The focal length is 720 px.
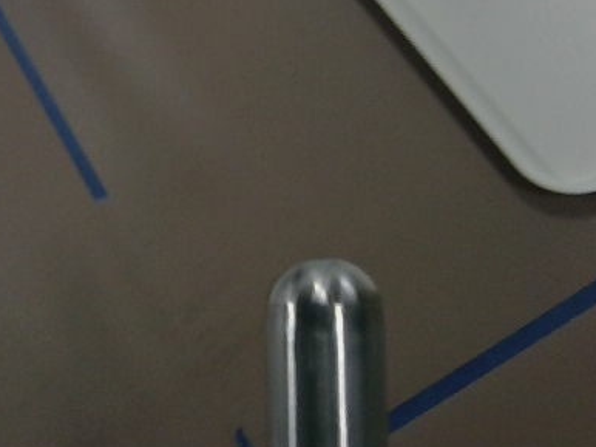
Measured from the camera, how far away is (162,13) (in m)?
0.463

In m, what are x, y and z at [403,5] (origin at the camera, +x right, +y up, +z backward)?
(0.063, 0.130, -0.422)

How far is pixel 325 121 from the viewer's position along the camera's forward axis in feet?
1.387

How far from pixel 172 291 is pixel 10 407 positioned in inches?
4.90

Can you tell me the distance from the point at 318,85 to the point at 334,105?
0.016m

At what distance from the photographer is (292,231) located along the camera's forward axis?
41.7cm

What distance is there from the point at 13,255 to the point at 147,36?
0.546 feet

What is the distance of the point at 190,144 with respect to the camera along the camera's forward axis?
0.442 metres

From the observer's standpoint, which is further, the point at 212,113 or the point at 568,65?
the point at 212,113

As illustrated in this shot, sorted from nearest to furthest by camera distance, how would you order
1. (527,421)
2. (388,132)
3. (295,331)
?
(295,331) < (527,421) < (388,132)

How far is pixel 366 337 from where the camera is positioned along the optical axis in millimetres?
131

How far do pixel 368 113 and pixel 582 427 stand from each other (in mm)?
199

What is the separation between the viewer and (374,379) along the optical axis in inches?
5.23

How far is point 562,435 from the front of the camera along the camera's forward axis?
0.366 metres

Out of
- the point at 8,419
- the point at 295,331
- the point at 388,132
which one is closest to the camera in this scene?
the point at 295,331

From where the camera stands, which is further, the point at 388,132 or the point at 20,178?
the point at 20,178

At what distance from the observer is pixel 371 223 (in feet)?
1.335

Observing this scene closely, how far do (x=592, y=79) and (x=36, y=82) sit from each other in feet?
1.143

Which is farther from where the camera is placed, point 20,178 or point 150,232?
point 20,178

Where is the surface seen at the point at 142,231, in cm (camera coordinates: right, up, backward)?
(-9.5, -0.5, -44.1)

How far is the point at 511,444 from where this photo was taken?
0.371 metres

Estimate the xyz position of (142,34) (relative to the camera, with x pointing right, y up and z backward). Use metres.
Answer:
(-0.102, 0.124, -0.464)

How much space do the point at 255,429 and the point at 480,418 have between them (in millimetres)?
120
